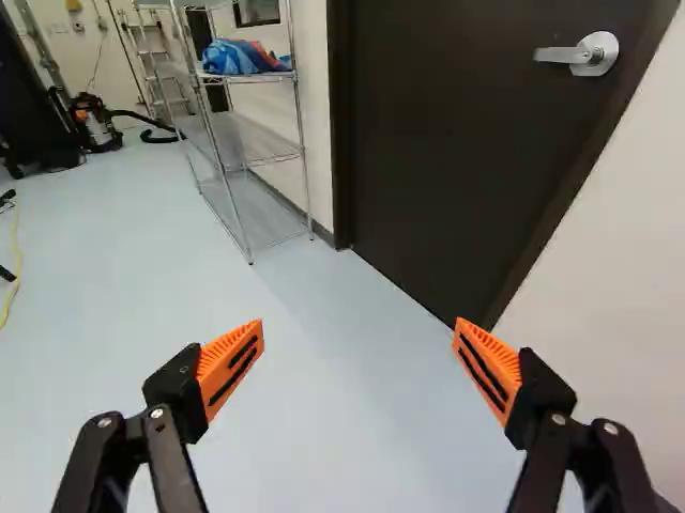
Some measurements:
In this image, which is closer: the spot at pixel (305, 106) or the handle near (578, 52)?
The handle near (578, 52)
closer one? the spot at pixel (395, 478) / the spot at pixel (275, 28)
The spot at pixel (395, 478)
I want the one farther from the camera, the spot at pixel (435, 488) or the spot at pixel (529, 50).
The spot at pixel (435, 488)
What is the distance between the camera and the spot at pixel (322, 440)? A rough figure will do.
73 centimetres
